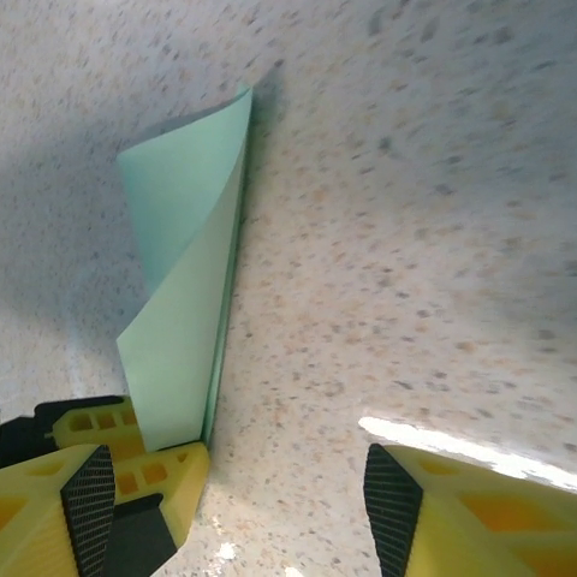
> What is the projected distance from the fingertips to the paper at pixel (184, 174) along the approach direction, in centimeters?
Along the tool axis, the paper at pixel (184, 174) sits beyond the tool tip by 13.1 centimeters.
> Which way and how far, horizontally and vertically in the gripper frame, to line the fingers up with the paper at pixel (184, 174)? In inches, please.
The in-plane displacement from the gripper axis to the paper at pixel (184, 174) amounts to 0.9 inches left and 1.2 inches up.
